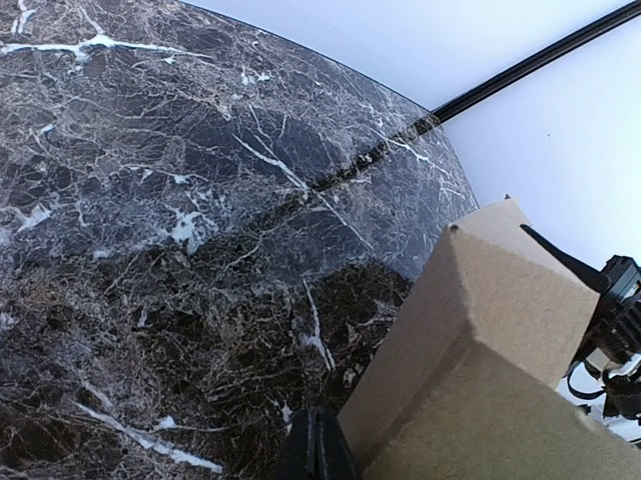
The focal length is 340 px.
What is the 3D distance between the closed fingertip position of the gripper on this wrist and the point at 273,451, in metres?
0.12

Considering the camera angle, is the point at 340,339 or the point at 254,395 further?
the point at 340,339

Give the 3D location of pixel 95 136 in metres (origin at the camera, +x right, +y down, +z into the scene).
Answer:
(-0.130, -0.063, 0.172)

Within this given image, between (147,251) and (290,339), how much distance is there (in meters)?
0.11

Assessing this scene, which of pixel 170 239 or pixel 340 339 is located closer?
pixel 170 239

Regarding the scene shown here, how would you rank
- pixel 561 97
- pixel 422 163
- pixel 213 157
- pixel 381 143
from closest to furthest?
pixel 213 157, pixel 381 143, pixel 422 163, pixel 561 97

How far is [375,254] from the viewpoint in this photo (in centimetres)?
33.2

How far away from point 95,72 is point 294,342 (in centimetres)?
23.2

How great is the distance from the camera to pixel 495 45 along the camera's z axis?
56.0 cm

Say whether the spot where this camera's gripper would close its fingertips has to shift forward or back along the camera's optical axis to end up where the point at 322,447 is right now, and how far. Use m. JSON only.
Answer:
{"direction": "back", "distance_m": 0.020}

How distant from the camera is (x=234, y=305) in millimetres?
204

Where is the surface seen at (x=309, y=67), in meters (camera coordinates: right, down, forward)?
(-0.002, -0.216, 0.389)

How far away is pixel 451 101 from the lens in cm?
77.7

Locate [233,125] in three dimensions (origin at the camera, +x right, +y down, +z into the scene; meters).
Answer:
(-0.062, -0.092, 0.259)

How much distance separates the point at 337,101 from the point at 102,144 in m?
0.30

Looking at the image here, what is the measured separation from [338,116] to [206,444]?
1.165ft

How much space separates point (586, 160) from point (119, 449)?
0.91m

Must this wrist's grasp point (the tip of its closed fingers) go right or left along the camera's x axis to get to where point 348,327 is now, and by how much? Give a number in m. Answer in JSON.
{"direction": "right", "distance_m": 0.026}

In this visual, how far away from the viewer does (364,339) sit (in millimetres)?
276

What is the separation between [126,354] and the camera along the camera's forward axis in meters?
0.15

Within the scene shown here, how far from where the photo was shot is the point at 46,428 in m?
0.10

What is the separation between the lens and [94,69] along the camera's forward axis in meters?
0.18

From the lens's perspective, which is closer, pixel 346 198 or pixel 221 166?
pixel 221 166

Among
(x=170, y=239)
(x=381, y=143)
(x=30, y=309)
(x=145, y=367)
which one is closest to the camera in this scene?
(x=30, y=309)

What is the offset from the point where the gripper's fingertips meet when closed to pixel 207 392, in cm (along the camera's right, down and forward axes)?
(-5.9, 2.9, 7.8)

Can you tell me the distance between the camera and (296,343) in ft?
0.74

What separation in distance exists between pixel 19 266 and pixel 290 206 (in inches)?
7.77
